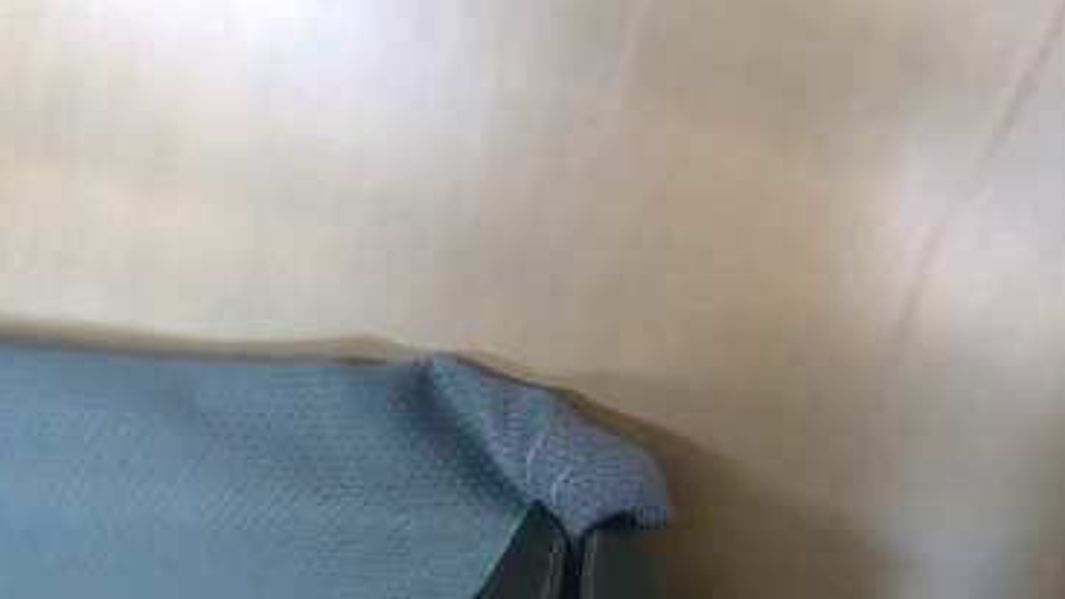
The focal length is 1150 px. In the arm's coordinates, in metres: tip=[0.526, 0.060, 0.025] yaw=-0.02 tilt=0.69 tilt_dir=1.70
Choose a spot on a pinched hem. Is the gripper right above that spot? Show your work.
Pinched hem: pixel (563, 469)
Spot straight below the gripper: (586, 512)
Gap right in the picture ≈ 0.000 m
Gap up in the picture ≈ 0.010 m
Picture right, in the arm's axes = (cos(yaw), sin(yaw)) = (cos(-0.02), sin(-0.02)) = (1.000, -0.020)
Picture up, in the arm's axes = (-sin(yaw), cos(yaw)) = (0.020, 1.000)
Move = gap right × picture right + gap up × picture up = 0.000 × (1.000, -0.020) + 0.010 × (0.020, 1.000) = (0.000, 0.010) m
Goal = tip + move = (0.526, 0.060) + (0.000, 0.010) = (0.526, 0.070) m
Distance to move = √(0.000² + 0.010²) = 0.010 m
Lined up (within 0.02 m)? 0.010 < 0.02, so yes
